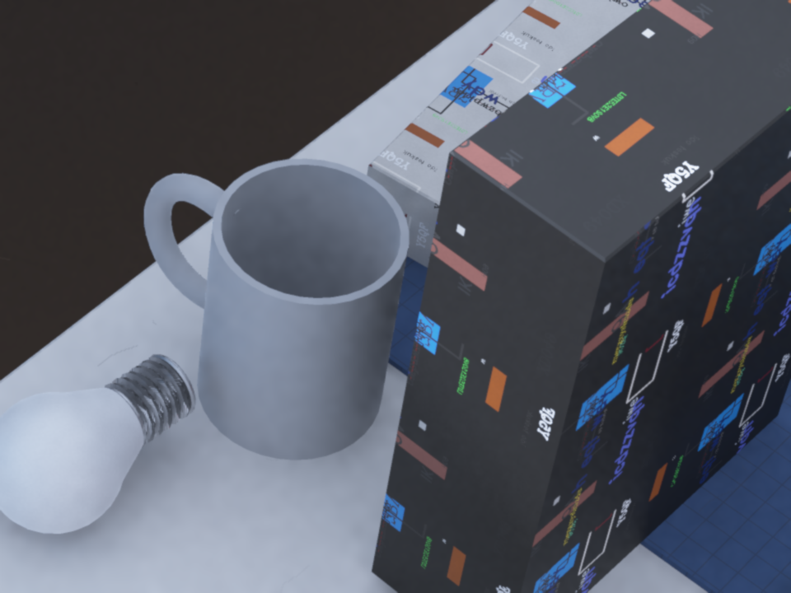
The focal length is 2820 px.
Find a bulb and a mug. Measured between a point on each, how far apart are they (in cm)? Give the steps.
Bulb: at (84, 444), depth ~ 96.7 cm
Mug: at (276, 341), depth ~ 98.3 cm
Offset across the image ~ 7.4 cm
Depth offset = 98.3 - 96.7 = 1.6 cm
Total distance = sqrt(offset across the image**2 + depth offset**2) = sqrt(7.4**2 + 1.6**2) = 7.6 cm
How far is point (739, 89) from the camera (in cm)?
87.0
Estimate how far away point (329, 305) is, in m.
0.968
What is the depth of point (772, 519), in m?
1.036
